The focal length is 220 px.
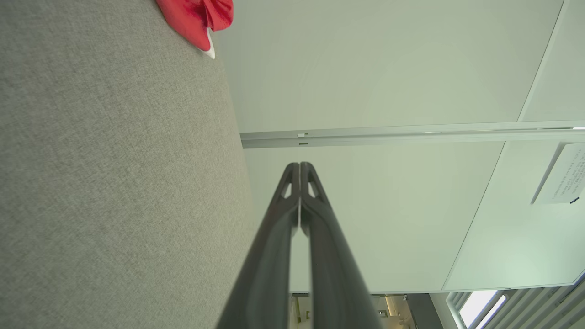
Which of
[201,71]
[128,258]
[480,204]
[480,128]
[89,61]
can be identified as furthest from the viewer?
[480,204]

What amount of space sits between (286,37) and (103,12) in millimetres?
462

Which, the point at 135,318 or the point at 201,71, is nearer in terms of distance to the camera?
the point at 135,318

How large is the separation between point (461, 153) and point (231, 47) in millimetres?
740

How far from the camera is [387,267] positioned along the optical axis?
960mm

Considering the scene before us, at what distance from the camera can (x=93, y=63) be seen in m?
0.142

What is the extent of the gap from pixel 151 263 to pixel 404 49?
65.4 centimetres

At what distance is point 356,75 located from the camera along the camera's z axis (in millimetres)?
591

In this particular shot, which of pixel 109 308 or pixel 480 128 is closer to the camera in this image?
pixel 109 308

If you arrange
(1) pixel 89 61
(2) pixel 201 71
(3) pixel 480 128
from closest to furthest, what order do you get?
(1) pixel 89 61, (2) pixel 201 71, (3) pixel 480 128

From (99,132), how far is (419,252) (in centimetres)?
108.5

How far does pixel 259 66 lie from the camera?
0.583m

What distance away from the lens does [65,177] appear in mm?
123

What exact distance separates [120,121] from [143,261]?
11.4 cm

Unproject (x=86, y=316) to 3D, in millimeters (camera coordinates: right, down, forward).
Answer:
(-132, 102, 132)

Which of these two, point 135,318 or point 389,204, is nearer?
point 135,318

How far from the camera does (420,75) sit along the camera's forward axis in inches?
22.80

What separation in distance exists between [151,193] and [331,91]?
529 mm

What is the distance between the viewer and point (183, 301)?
23.2 centimetres

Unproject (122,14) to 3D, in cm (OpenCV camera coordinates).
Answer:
(-13.2, -11.1, 16.5)

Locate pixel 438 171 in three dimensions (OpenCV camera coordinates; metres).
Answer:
(0.473, 0.043, 0.715)

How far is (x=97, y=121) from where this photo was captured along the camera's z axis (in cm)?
14.4

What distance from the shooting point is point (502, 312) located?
1.775m
